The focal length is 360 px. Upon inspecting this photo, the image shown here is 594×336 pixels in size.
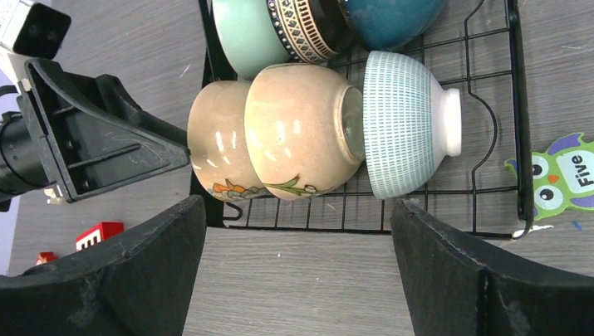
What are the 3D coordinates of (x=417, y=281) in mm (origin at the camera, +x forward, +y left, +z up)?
(115, -39, -37)

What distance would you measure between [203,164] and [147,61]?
1.107 ft

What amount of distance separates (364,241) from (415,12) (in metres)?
0.197

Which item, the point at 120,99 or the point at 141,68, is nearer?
the point at 120,99

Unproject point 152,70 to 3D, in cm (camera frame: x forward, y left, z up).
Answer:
(54.0, 21.6, 14.7)

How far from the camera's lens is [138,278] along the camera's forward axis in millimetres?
90

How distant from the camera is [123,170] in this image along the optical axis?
0.255 metres

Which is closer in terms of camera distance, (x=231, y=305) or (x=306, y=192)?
(x=306, y=192)

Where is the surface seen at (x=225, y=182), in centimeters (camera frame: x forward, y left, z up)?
(30.0, 5.9, -1.2)

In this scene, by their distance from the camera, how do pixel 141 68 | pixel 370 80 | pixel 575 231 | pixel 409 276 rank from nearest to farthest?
pixel 409 276 < pixel 370 80 < pixel 575 231 < pixel 141 68

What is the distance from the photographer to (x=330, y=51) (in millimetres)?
314

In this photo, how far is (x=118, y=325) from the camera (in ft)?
0.264

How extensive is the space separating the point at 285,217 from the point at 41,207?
0.509m

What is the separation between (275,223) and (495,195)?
0.677 ft

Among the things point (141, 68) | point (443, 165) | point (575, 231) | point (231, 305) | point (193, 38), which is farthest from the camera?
point (141, 68)

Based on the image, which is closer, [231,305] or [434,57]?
[434,57]

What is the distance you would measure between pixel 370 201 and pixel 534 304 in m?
0.277

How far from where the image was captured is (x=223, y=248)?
413 millimetres

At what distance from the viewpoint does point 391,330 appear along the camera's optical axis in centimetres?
30.5

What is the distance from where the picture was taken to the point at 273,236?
0.382 metres

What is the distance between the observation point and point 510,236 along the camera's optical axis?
0.802ft

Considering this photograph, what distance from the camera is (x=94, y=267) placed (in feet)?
0.254

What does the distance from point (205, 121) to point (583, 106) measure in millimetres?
289
